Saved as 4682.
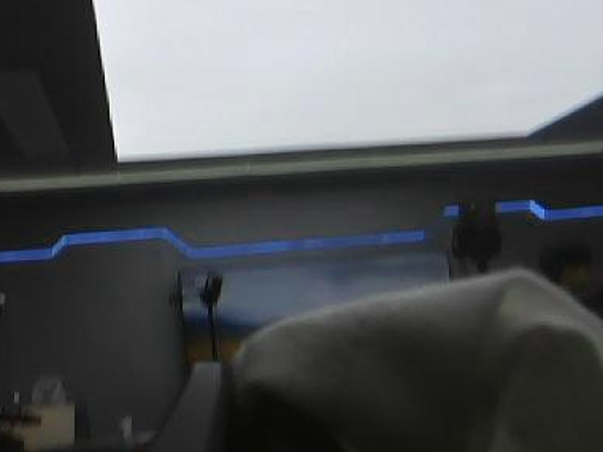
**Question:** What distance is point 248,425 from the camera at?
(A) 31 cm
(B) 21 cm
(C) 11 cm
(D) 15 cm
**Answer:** C

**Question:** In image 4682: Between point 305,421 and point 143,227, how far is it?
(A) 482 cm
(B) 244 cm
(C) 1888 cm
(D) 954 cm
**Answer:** A

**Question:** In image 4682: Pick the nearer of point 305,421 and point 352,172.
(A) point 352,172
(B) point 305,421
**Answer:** B

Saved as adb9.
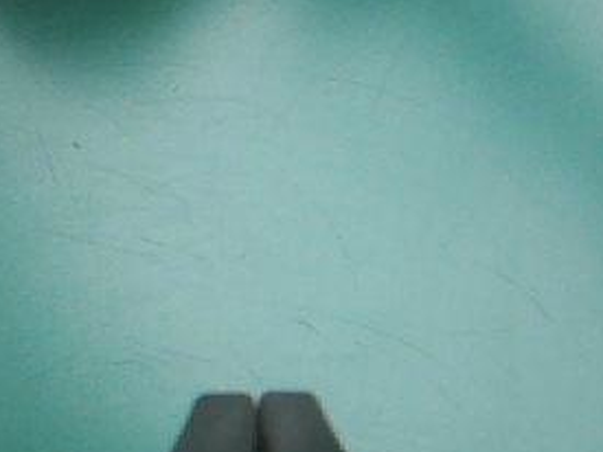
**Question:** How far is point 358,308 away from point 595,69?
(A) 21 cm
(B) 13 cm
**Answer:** B

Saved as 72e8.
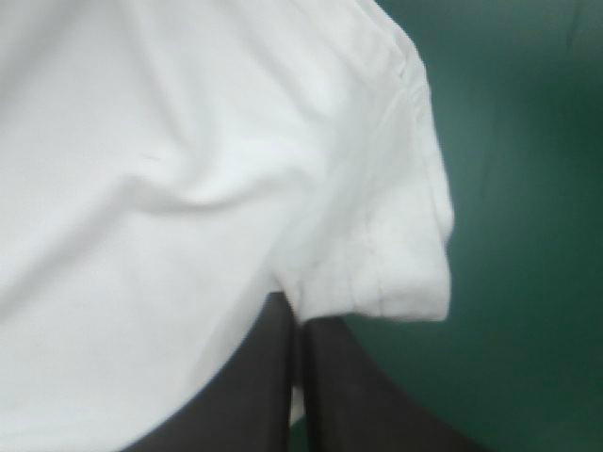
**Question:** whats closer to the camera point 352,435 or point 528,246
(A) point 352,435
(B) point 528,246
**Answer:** A

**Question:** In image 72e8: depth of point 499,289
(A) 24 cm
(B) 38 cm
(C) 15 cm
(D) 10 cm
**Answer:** A

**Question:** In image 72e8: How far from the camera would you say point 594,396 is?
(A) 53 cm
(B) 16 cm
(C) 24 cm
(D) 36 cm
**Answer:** C

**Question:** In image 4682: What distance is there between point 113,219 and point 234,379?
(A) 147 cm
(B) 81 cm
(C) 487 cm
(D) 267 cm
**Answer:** C

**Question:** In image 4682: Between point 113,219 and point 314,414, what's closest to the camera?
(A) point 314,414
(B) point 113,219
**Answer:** A

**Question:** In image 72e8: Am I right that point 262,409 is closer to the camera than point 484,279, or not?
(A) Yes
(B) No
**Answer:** A

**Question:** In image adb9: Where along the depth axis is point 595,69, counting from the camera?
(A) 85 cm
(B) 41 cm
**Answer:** B

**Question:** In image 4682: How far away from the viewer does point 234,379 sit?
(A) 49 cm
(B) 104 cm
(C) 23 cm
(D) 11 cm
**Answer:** D

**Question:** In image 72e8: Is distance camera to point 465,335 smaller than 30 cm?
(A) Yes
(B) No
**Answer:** A

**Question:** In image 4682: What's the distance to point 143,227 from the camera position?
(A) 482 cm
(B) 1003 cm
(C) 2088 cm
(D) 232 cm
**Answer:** A

